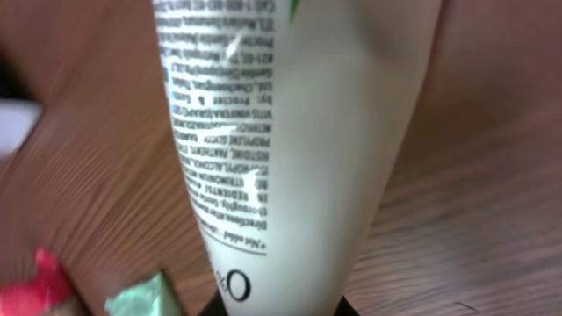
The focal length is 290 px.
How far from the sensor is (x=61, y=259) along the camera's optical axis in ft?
1.13

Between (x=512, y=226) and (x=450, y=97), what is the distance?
0.08 m

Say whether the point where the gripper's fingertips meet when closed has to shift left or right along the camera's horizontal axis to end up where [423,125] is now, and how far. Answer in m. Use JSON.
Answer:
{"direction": "right", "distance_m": 0.078}

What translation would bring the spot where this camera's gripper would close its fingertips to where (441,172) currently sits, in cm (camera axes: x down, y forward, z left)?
(-2.6, 6.1, -9.0)

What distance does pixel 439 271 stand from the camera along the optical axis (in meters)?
0.17

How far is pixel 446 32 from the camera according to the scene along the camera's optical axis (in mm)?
138

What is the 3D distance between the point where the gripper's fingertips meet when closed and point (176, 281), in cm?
21.8

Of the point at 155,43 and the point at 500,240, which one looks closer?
the point at 500,240

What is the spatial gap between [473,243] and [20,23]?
1.303ft

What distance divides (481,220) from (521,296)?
0.159 ft

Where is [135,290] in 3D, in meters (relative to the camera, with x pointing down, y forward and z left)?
(0.131, 0.278, 0.141)

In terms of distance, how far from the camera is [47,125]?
0.930 ft

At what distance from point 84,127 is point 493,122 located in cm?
31.3

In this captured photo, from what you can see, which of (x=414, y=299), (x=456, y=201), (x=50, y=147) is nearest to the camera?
(x=456, y=201)

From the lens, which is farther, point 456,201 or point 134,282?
point 134,282

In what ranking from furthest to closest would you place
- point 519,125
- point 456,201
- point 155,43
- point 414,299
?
1. point 155,43
2. point 414,299
3. point 456,201
4. point 519,125

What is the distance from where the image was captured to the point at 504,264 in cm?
15.5

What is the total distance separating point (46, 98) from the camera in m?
0.27

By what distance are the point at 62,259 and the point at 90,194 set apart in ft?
0.41

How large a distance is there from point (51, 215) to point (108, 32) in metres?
0.24

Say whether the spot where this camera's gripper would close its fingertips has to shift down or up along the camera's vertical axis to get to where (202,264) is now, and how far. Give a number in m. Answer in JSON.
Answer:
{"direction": "down", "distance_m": 0.060}

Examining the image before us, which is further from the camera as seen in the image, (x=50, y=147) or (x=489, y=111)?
(x=50, y=147)

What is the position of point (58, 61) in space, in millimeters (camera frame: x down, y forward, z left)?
(-86, 252, 197)

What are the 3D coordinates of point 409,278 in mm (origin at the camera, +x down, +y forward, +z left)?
(77, 179, -83)

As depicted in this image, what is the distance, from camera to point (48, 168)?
0.997ft

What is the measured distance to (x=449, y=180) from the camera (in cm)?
15.5

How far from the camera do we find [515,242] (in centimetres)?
15.0
